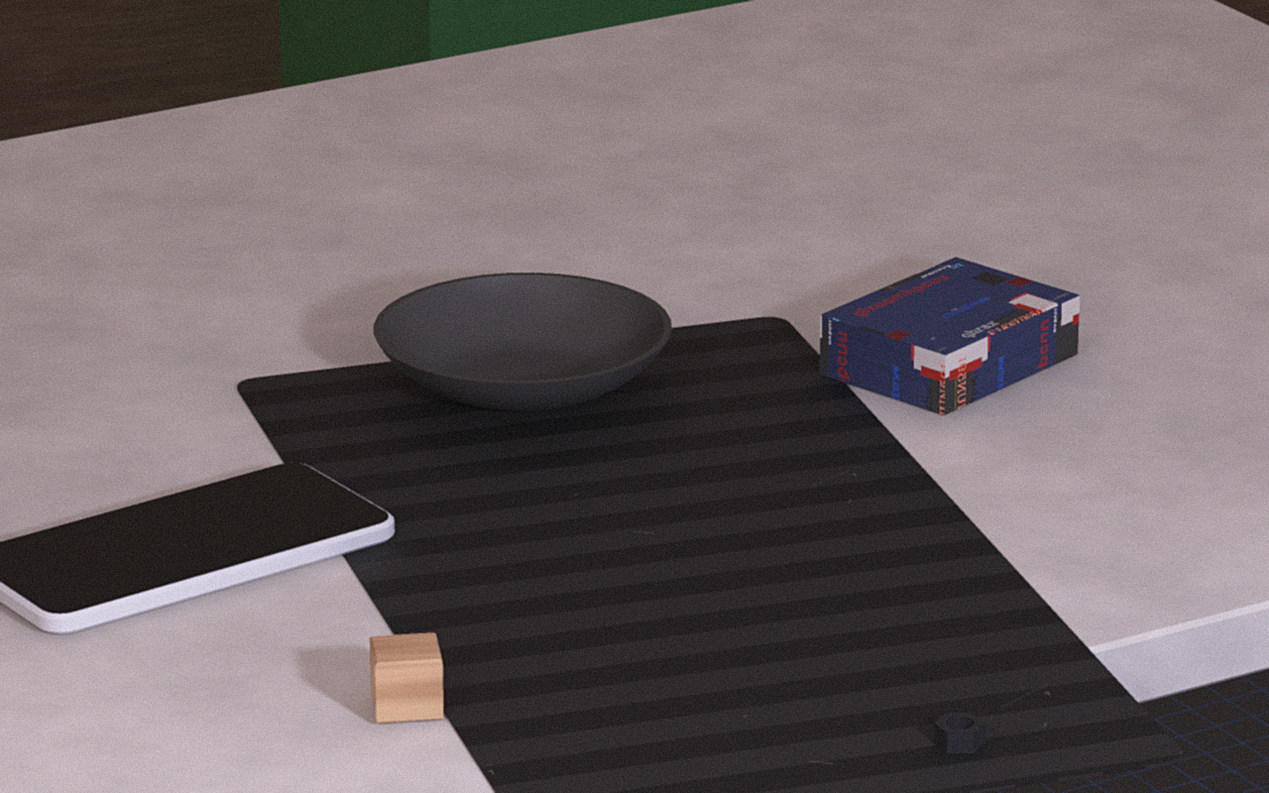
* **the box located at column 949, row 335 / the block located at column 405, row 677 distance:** 0.4 m.
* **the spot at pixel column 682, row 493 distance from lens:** 2.1 m.
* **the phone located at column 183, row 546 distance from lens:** 2.1 m.
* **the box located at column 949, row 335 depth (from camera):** 2.2 m.
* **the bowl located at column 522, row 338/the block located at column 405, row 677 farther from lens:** The bowl.
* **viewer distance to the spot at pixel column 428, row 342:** 2.3 m.
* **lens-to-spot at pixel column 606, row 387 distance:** 2.2 m.
